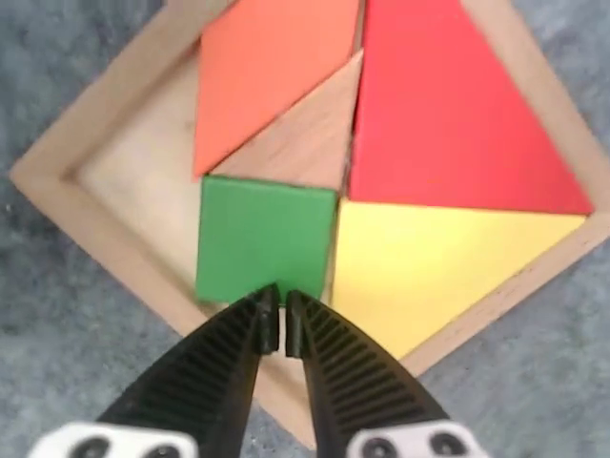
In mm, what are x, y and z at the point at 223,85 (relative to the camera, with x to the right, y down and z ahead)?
(-22, -35, 104)

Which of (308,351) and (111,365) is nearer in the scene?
(308,351)

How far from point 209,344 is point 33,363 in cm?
7.4

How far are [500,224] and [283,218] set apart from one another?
5.9cm

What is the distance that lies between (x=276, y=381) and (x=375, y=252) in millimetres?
52

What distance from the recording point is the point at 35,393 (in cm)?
13.6

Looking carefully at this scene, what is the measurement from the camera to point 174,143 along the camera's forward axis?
11.5 cm

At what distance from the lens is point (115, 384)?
0.137 meters

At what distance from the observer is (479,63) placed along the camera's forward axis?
106mm

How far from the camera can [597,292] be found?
5.37 inches

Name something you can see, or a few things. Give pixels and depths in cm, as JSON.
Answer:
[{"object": "green square", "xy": [267, 239], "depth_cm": 11.6}, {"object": "yellow triangle", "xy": [429, 267], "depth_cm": 12.0}, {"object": "red triangle", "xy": [448, 114], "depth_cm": 10.9}, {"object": "square wooden tray", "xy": [56, 181], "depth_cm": 11.2}]

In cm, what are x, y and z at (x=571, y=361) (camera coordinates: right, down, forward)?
(8.6, 4.4, 14.4)

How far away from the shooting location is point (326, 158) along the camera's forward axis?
0.362 feet

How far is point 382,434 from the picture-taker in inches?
2.92

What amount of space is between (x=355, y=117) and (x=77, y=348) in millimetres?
108

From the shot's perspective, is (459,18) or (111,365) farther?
(111,365)

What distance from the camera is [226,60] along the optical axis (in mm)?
103
